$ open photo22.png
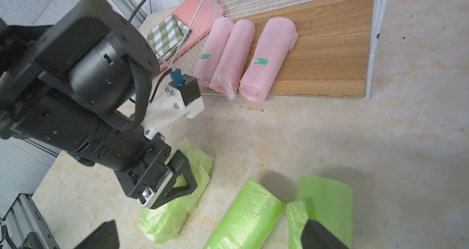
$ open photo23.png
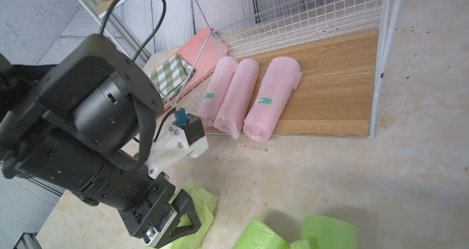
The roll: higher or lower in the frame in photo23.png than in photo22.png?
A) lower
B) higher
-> A
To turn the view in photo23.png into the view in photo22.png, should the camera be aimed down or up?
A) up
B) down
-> B
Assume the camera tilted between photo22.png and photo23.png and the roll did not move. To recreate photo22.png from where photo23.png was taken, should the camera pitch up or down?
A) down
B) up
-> A
